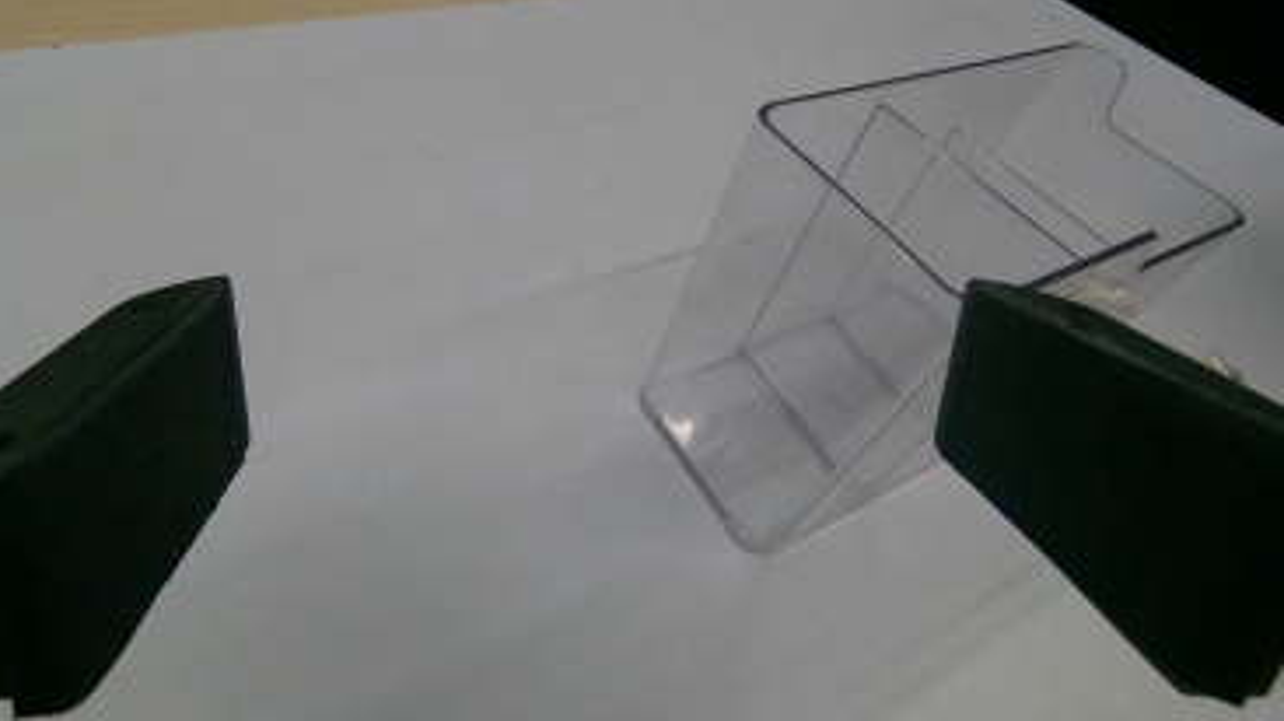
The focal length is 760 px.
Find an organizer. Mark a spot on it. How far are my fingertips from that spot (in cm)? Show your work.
Where the fingertips would meet: pixel (610, 315), depth ~ 11.2 cm
Organizer: pixel (921, 183), depth ~ 19.3 cm
Ahead = object depth - fingertip depth = 19.3 - 11.2 = 8.1 cm
Right of the fingertips ~ 8.7 cm
Down from the fingertips ~ -3.2 cm
Straight-line distance = sqrt(ahead**2 + right**2 + down**2) = sqrt(8.1**2 + 8.7**2 + (-3.2)**2) = 12.3 cm
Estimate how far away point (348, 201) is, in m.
0.268
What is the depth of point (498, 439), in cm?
21.5
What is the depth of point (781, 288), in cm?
16.5
